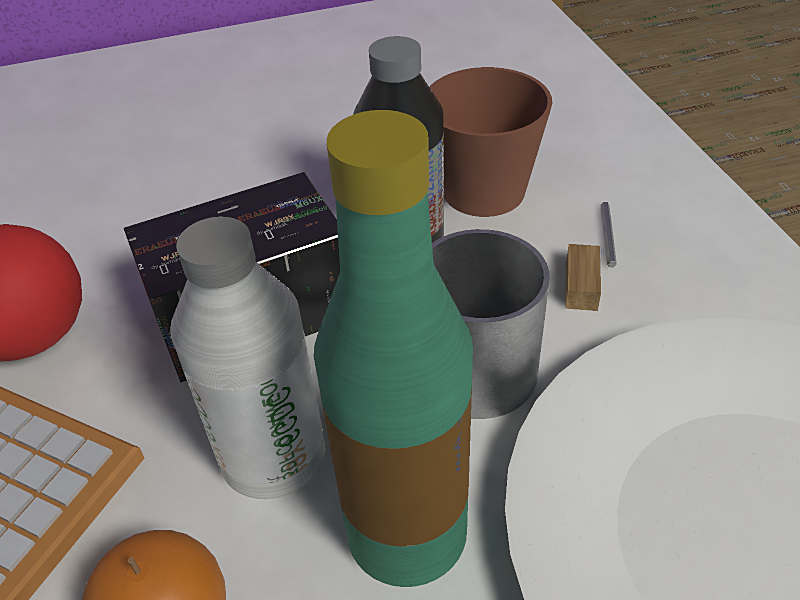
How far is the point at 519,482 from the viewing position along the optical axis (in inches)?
15.35

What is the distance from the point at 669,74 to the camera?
92.53 inches

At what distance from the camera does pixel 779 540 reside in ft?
1.253

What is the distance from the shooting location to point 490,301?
471 mm

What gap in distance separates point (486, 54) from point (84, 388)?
46.1 cm

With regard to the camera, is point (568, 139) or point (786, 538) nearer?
point (786, 538)

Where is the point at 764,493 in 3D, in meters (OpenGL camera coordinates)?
(0.182, -0.097, -0.400)

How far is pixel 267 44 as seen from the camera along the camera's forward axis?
0.760m

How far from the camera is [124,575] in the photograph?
32.9cm

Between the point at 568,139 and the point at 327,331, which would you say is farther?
the point at 568,139

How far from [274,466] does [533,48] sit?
0.496m

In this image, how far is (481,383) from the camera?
422mm

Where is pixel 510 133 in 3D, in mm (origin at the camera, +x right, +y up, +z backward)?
(70, 105, -505)

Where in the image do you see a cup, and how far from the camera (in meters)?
(490,159), 0.520 meters

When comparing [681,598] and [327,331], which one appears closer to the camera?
[327,331]

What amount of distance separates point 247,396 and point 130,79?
47.8 centimetres

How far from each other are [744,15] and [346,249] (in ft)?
9.001

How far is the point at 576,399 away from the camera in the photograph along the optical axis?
428 millimetres
